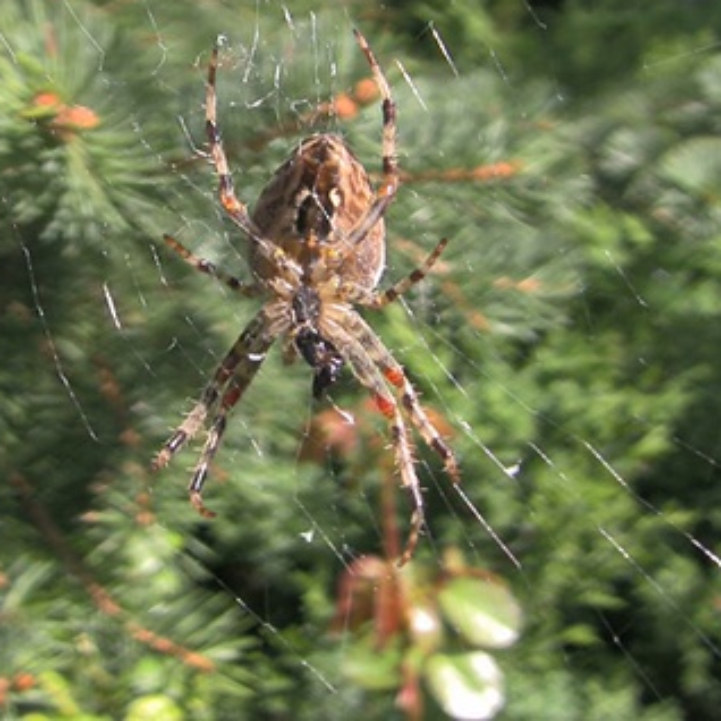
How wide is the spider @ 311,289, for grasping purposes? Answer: 28 mm
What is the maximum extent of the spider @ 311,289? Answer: 56 mm
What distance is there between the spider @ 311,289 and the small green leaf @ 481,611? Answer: 44 mm
